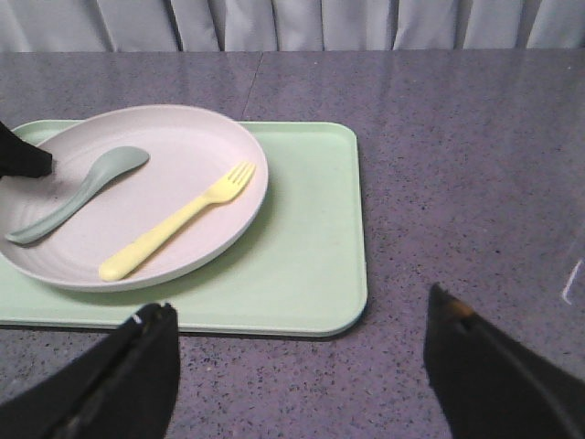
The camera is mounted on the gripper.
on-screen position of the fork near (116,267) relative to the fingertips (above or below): Above.
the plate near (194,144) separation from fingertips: 37.5 cm.
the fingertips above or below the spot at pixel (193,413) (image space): Above.
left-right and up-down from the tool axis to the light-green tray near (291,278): 0.3 cm left, 9.6 cm down.
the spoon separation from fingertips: 37.0 cm.
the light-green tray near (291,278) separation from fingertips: 22.1 cm.
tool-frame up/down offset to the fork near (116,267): 8.9 cm down.
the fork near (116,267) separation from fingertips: 25.8 cm.
